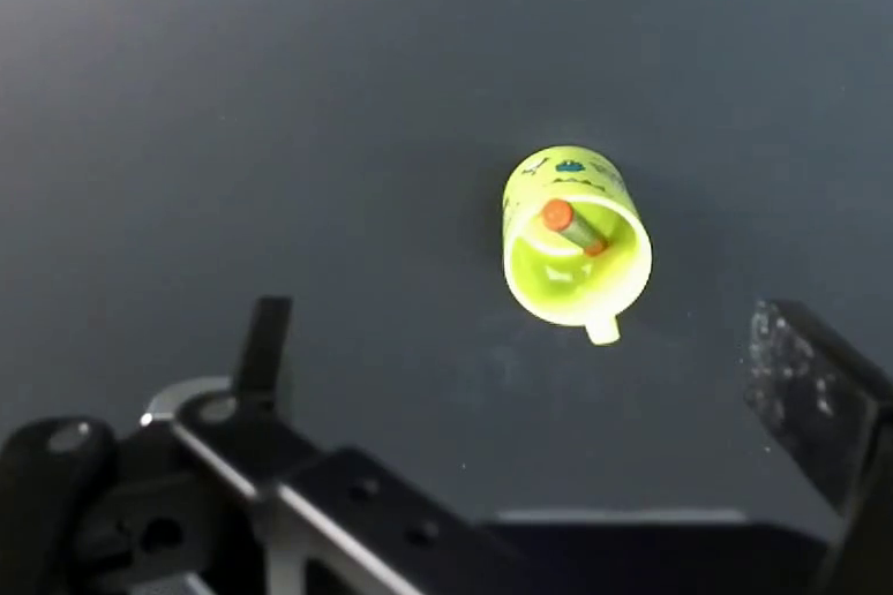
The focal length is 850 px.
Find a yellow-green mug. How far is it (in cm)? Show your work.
Position in the image: (578, 283)
Endpoints: (537, 316), (609, 163)
Apparent size = √((609 − 537)² + (316 − 163)²) = 169 px
Real size ≈ 11.1 cm
Depth = focal length × real size / apparent size = 850 × 11.1 / 169 = 55.8 cm
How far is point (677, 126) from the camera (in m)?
0.564
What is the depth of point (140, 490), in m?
0.110
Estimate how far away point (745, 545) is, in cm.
9.2
